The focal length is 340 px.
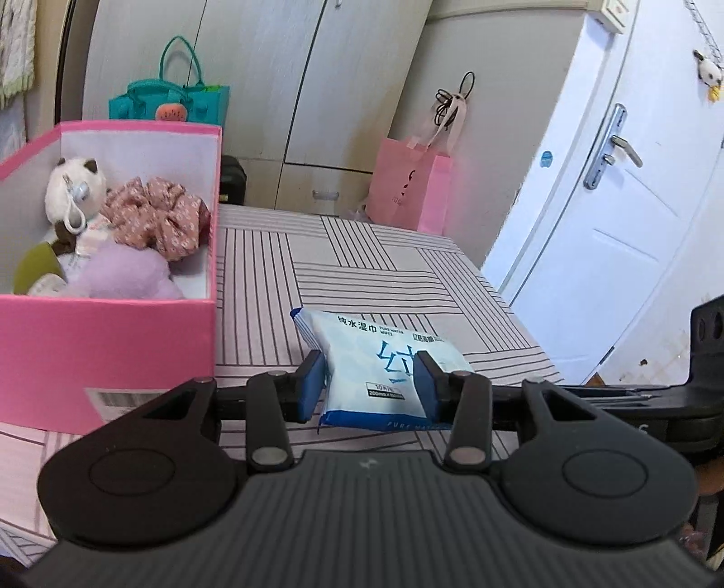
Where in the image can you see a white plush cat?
[75, 190]

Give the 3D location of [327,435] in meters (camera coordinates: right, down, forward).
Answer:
(-0.024, 0.099, 0.197)

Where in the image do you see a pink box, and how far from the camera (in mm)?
[108,334], 102 mm

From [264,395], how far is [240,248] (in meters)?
0.279

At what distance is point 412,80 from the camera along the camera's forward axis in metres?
1.039

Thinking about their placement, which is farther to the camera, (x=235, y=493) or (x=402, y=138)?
(x=402, y=138)

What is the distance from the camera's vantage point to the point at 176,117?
2.100 feet

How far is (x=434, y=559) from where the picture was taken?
34 mm

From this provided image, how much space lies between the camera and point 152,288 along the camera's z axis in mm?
219

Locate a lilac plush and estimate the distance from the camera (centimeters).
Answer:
[121,271], 20.5 centimeters

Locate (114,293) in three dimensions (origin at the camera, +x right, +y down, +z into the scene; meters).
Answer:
(-0.188, 0.010, 0.202)

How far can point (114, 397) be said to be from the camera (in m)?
0.123

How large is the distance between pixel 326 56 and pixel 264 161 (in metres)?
0.397

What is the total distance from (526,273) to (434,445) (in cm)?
64.2

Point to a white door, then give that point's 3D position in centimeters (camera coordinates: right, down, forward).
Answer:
[610,203], at (61.7, -19.3, 67.2)

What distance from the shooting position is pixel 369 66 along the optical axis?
94.0cm

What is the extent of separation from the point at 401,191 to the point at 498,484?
2.975 ft

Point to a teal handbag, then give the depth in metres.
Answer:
(180,99), 0.637 metres

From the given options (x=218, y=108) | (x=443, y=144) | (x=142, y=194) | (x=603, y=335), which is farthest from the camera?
(x=603, y=335)

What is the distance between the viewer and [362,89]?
987 mm

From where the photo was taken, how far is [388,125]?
110.8 cm

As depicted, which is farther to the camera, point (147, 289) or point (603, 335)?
point (603, 335)

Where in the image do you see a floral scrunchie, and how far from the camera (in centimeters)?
(158, 212), 23.5 centimeters
